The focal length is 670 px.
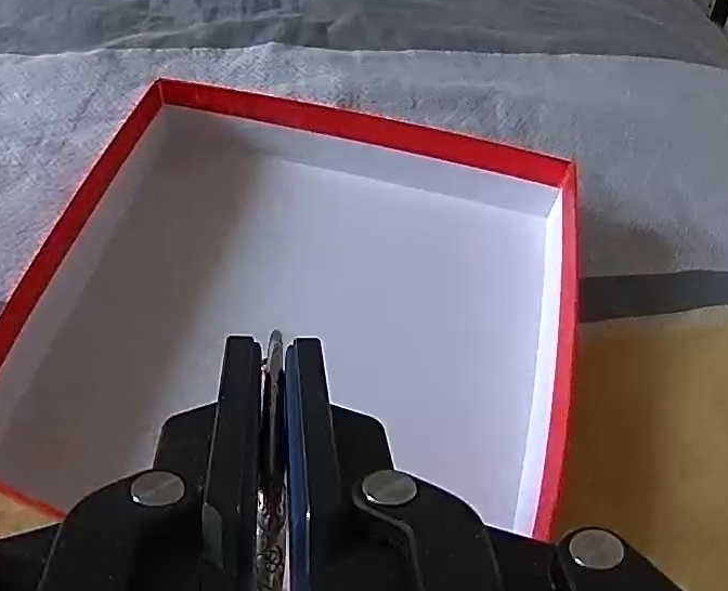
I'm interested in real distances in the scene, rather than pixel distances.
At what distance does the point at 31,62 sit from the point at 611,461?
0.384 metres

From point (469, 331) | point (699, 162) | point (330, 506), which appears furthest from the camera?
point (699, 162)

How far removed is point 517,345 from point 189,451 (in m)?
0.209

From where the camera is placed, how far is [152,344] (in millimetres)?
267

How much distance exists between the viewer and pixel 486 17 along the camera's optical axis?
43.6cm

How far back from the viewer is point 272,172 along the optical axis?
0.320 metres

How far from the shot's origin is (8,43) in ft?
1.215

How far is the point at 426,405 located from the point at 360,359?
3.3 cm

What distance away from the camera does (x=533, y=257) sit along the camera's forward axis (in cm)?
30.5

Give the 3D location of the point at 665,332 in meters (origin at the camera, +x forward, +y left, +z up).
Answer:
(0.289, -0.140, -0.021)

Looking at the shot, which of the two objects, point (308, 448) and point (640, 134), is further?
point (640, 134)

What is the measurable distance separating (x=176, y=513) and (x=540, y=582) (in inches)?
1.77

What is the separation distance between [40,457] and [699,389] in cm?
27.6

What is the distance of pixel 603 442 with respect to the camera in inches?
10.10

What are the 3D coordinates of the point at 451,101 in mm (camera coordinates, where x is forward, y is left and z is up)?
(368, -51, 109)

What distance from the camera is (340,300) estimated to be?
288mm

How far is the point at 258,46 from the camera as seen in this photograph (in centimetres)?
38.1

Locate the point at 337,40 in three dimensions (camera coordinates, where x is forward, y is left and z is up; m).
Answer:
(0.393, 0.014, 0.157)

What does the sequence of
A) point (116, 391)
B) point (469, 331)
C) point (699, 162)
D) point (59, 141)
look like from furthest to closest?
point (699, 162), point (59, 141), point (469, 331), point (116, 391)

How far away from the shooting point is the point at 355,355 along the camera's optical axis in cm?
27.4

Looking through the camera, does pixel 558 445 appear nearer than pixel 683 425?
Yes

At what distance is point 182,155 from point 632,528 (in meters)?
0.268

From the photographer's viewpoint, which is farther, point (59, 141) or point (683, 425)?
point (59, 141)
